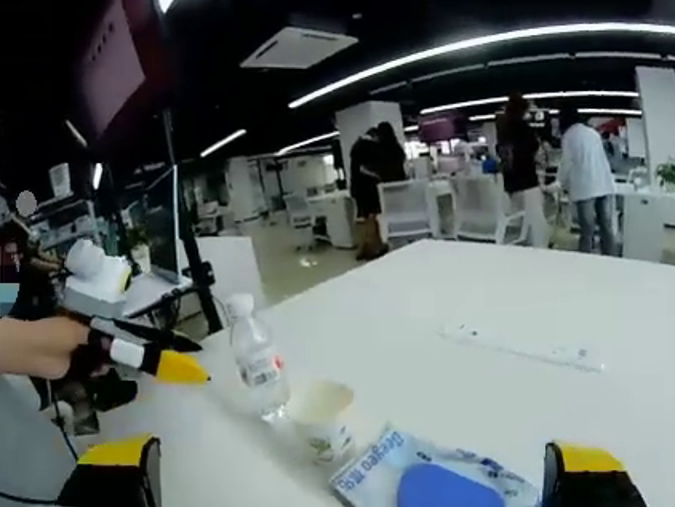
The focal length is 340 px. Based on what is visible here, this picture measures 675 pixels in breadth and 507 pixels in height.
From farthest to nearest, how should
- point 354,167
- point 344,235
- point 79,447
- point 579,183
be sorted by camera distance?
point 344,235
point 354,167
point 579,183
point 79,447

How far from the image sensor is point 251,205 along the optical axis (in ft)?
18.421

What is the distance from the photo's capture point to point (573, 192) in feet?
6.949

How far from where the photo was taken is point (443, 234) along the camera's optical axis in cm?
329.4

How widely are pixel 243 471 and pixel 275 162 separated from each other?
18.862 feet

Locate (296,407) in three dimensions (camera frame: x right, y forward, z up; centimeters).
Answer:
(-4.4, 32.7, -16.0)

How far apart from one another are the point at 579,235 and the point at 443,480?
2740 millimetres

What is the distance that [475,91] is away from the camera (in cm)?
493.0

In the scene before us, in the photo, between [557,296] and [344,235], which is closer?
[557,296]

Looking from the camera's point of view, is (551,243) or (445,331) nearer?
(445,331)

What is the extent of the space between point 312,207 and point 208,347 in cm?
433.5

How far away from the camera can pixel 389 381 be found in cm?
46.3

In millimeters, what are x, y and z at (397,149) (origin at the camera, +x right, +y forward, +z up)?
(613, 3372, 1095)

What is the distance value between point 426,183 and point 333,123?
3.495 m

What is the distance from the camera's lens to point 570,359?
40.2 cm

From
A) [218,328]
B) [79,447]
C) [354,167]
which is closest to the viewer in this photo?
[79,447]

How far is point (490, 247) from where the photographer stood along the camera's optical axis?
1032 millimetres

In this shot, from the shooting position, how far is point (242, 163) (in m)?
5.501

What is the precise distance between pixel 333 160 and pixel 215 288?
13.965 ft

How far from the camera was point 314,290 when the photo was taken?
923 mm

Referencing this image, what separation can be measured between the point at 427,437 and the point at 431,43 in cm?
440.1

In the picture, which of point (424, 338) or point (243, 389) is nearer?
point (243, 389)

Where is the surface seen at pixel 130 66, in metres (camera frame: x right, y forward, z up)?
(-0.422, 0.520, 0.401)
